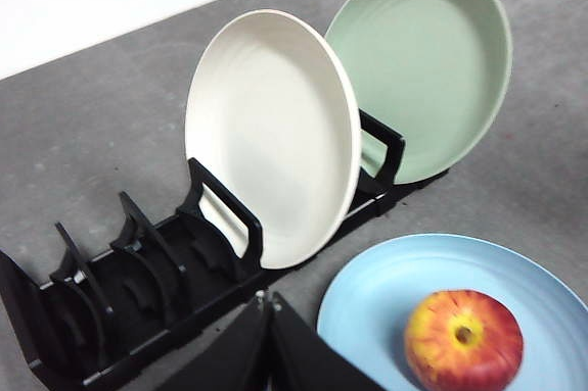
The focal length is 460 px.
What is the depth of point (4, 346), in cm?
37.9
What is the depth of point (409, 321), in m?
0.324
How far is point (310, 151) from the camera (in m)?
0.358
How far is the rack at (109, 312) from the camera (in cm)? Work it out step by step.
Physical size ≈ 18.0 cm
Edge pixels: (16, 333), (261, 226)
Size in pixels = √((261 - 16)² + (333 - 226)²) = 267 px
Distance from the camera = focal length · physical size / size in pixels = 460 · 18.0 / 267 = 31.0 cm
